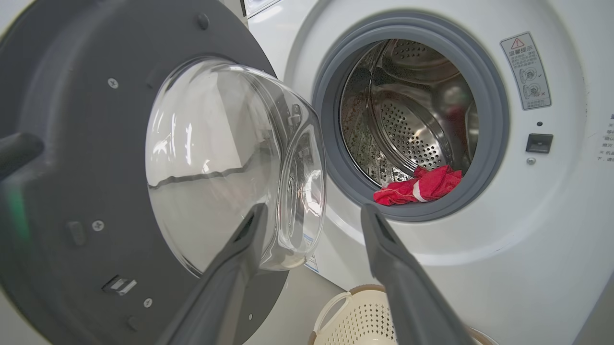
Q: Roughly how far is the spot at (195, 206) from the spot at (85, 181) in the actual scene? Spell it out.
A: eight centimetres
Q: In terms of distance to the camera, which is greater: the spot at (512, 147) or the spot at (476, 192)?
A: the spot at (476, 192)
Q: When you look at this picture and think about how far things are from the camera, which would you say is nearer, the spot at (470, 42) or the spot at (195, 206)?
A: the spot at (195, 206)
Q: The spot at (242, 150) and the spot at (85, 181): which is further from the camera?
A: the spot at (242, 150)
